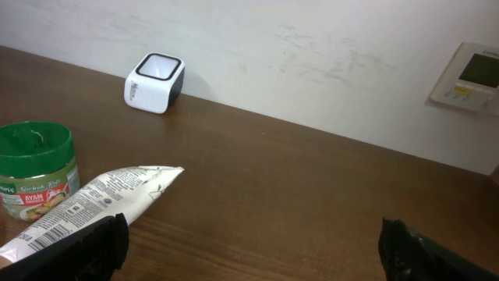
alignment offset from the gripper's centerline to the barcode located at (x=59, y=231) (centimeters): left by 15.6, down by 8.5
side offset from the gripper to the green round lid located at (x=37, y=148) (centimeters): left by 19.6
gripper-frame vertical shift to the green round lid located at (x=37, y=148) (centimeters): down by 3.3
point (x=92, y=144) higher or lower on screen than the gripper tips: higher
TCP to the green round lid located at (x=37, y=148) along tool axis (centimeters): 13.5
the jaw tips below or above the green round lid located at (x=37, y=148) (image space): below
